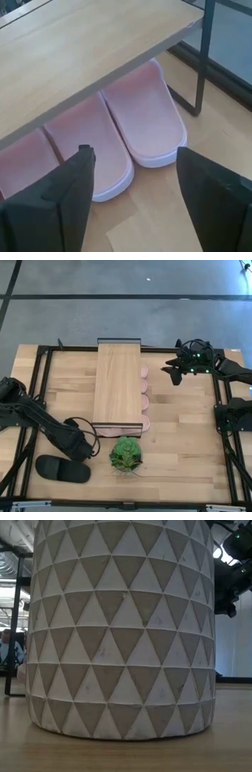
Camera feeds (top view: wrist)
move to the plank near (30, 63) in tool frame = 10.1 cm to the left, 3.3 cm up and 15.6 cm forward.
